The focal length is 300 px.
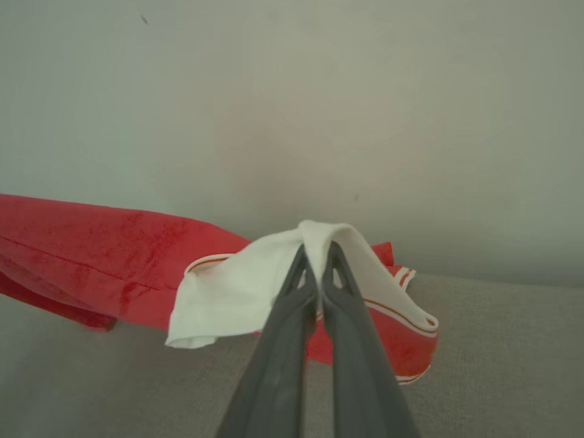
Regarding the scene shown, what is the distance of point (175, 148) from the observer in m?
0.442

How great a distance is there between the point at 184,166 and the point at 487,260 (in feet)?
1.447

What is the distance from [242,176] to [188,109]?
105 mm

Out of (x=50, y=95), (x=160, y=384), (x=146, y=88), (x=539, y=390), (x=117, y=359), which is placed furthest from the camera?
(x=50, y=95)

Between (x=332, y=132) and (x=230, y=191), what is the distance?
20.6 cm

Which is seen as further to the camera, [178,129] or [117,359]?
[178,129]

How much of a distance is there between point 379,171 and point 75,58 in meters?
0.406

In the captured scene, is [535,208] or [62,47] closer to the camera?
[535,208]

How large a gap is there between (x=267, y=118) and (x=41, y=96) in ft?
1.313

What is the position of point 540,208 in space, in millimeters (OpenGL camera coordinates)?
(252, 10, -271)

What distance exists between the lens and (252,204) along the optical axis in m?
0.462

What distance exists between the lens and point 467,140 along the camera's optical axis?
257mm

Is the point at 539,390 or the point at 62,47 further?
the point at 62,47

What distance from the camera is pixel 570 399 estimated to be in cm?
19.8

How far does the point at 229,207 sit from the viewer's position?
1.619 ft

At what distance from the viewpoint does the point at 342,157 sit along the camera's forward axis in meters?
0.330

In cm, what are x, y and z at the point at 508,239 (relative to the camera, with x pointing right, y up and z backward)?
(24.9, -2.4, -31.4)

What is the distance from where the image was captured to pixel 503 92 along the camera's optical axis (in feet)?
0.709

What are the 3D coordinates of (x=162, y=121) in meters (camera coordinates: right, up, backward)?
(-0.168, 0.127, -0.411)

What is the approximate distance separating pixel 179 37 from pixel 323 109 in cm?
16.3

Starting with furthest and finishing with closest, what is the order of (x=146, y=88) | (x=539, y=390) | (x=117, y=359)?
1. (x=146, y=88)
2. (x=117, y=359)
3. (x=539, y=390)

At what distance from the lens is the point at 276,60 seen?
0.926 ft

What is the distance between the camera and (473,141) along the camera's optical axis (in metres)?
0.254
